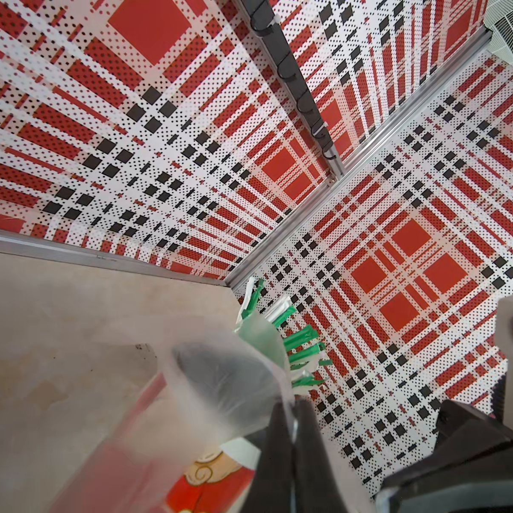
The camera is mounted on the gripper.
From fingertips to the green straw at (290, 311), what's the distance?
approximately 40.3 cm
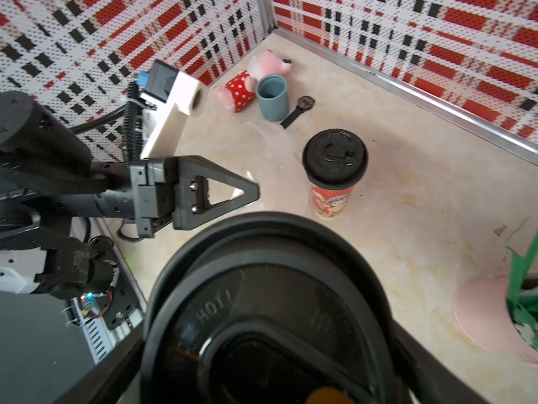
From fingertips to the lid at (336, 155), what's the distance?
approximately 25.3 cm
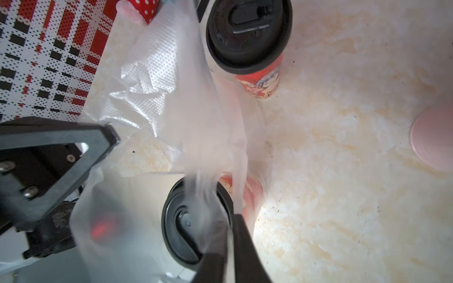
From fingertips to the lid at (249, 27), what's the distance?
approximately 15.8 cm
